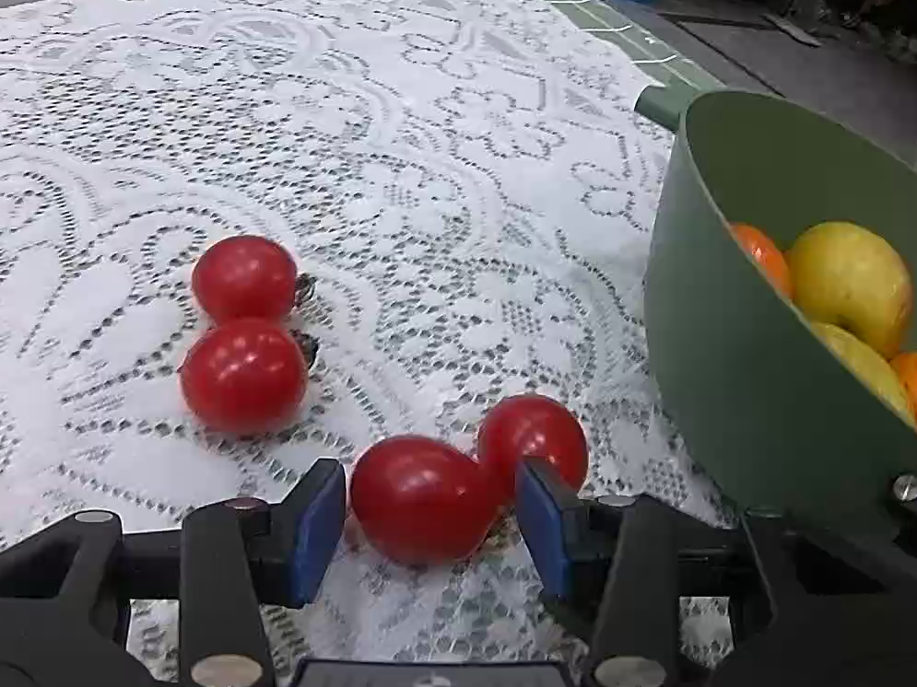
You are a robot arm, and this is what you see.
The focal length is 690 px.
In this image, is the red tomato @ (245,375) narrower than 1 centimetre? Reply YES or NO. NO
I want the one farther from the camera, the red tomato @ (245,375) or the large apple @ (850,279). large apple
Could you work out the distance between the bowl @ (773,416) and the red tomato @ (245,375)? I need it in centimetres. 13.3
